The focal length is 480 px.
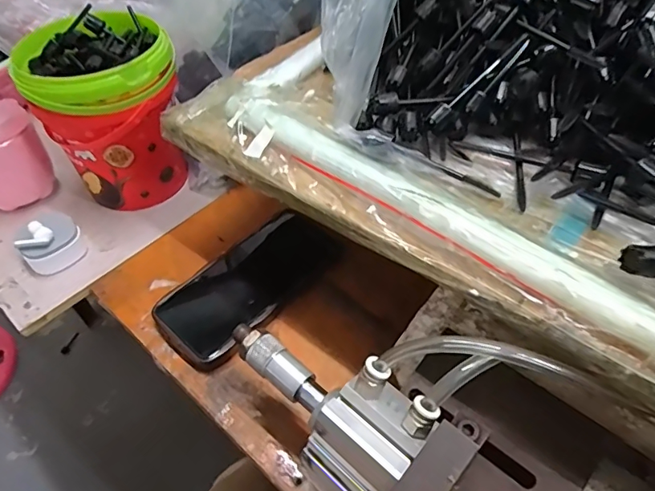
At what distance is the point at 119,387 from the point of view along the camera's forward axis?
1.104 m

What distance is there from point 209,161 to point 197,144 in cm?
1.6

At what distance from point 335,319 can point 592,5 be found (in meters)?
0.284

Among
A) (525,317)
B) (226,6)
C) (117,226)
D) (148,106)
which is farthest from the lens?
(226,6)

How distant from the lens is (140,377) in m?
1.115

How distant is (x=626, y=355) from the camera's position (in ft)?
0.715

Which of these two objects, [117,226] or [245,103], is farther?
[117,226]

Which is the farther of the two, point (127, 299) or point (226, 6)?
point (226, 6)

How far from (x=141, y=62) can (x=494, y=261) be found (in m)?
0.321

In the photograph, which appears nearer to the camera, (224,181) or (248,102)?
(248,102)

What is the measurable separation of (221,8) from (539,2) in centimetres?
33.8

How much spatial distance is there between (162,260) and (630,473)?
38.2cm

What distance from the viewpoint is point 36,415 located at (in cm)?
108.2

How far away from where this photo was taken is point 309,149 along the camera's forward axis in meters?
0.310

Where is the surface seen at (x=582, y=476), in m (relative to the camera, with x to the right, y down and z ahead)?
(0.138, 0.126, 0.265)

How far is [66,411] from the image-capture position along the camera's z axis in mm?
1084

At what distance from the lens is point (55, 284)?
428 millimetres

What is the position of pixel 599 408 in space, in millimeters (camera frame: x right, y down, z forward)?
(162, 98, 293)

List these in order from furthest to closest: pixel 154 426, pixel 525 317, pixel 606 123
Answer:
pixel 154 426 > pixel 606 123 > pixel 525 317

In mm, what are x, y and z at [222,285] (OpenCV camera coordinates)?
(-91, 34, 407)

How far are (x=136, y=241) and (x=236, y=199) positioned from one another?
0.349ft

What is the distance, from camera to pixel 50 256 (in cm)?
42.4

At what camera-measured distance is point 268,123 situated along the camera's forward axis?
0.330 m
